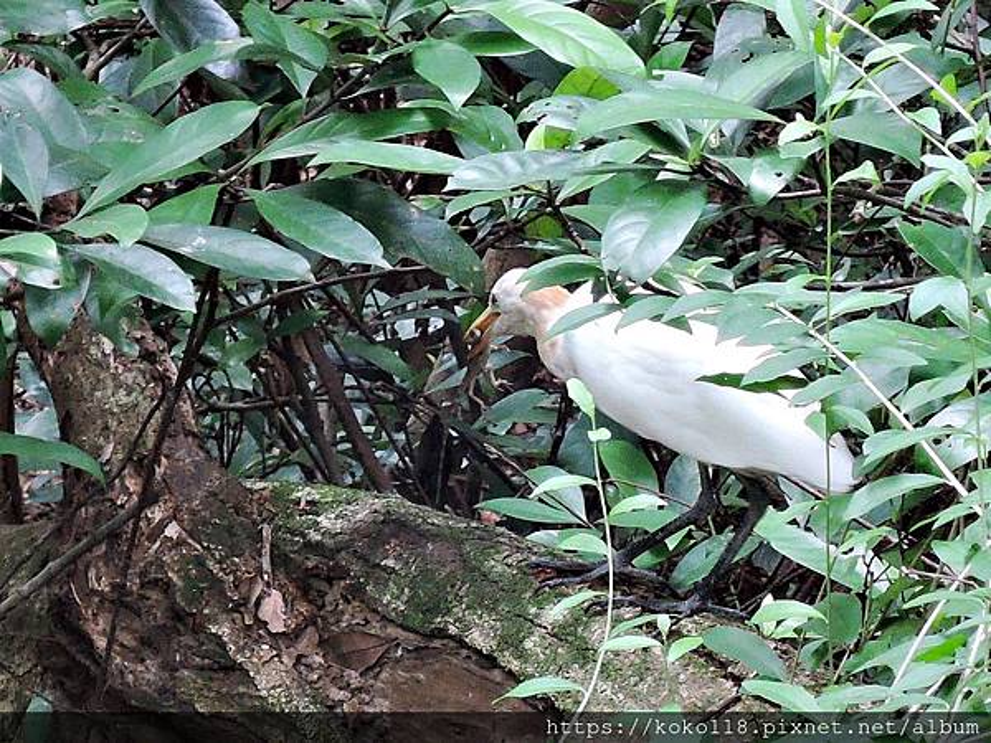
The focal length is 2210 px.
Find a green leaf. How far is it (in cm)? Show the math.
Position in the image: (661, 109)
Endpoints: (578, 118), (775, 116)
Span in the image = √((775 - 578)² + (118 - 116)²) = 197 px
Physical span ≈ 18.0 cm
Depth = focal length × physical span / span in the image = 2210 × 18.0 / 197 = 201.9 cm
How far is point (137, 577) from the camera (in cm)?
263.4
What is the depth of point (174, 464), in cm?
269.3
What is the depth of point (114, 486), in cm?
268.2
